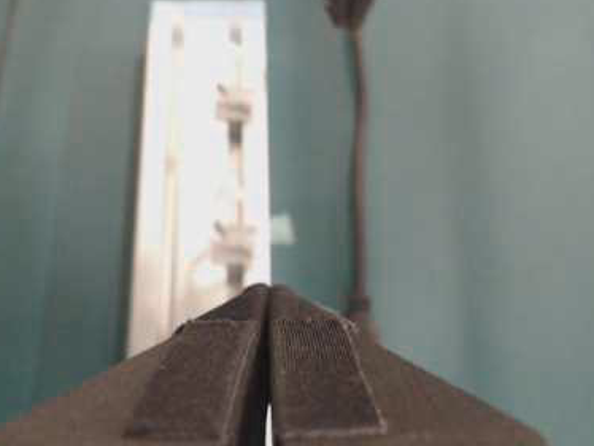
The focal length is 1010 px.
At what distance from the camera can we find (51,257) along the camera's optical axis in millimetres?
468

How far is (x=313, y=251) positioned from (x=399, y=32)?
160mm

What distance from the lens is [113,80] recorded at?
1.772 feet

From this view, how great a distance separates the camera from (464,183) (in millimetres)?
500

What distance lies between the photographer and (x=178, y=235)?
1.514ft

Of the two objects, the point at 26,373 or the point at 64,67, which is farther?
the point at 64,67

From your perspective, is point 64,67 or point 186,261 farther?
point 64,67

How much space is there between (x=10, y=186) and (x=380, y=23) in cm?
22.3

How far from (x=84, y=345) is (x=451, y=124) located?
21.9 centimetres

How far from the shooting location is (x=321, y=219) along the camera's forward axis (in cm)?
48.4

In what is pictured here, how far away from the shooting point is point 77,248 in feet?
1.55

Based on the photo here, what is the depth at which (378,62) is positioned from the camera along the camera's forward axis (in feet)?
1.81

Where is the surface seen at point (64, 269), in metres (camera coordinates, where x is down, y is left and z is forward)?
(0.021, 0.107, 0.465)

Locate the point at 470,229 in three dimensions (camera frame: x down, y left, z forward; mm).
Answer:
(3, -83, 482)

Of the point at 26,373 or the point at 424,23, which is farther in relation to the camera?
the point at 424,23

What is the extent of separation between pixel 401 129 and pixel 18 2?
0.23m

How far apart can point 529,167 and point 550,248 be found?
5.0 cm

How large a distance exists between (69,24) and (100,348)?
0.698 ft

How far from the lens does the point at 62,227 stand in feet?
1.57

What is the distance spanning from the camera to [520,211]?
0.49 m

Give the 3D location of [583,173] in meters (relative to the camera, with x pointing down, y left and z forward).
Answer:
(-0.024, -0.143, 0.505)
